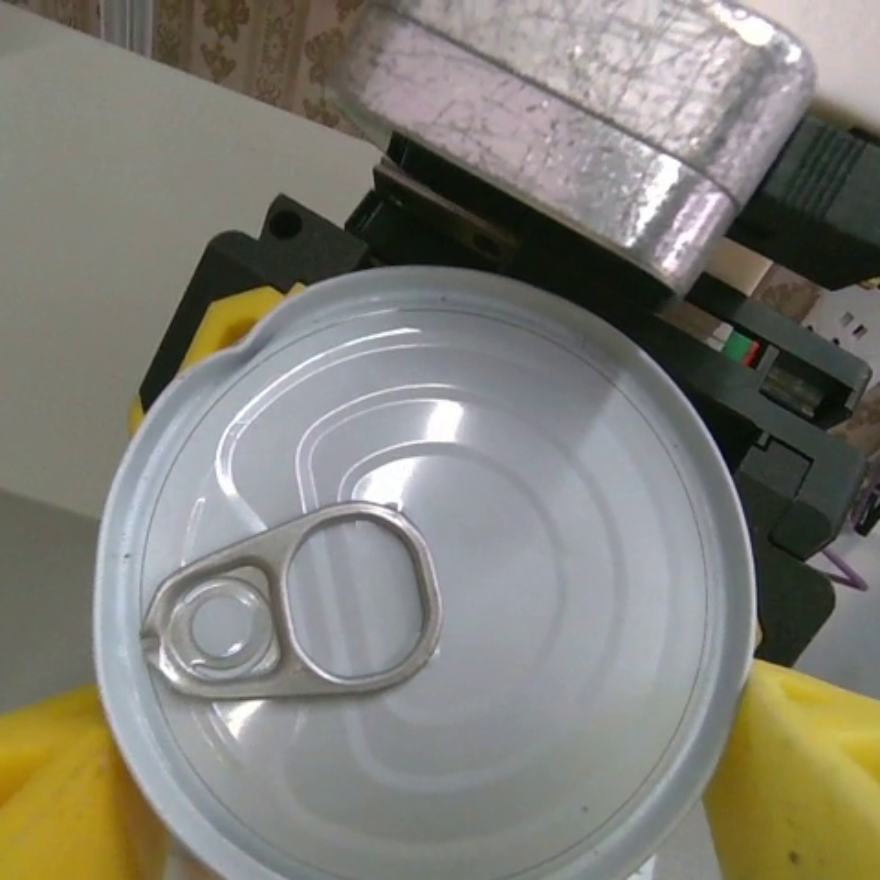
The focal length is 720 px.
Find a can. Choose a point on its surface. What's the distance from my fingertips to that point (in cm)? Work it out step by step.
Where the fingertips would meet: pixel (439, 702), depth ~ 9.4 cm
Can: pixel (426, 576), depth ~ 8.2 cm
Forward = object depth - fingertip depth = 8.2 - 9.4 = -1.2 cm
Right of the fingertips ~ -0.2 cm
Down from the fingertips ~ -1.9 cm
Distance = sqrt(forward**2 + right**2 + down**2) = sqrt((-1.2)**2 + (-0.2)**2 + (-1.9)**2) = 2.3 cm
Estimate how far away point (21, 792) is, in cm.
6.4
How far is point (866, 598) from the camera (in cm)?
76.5
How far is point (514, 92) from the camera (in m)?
0.065
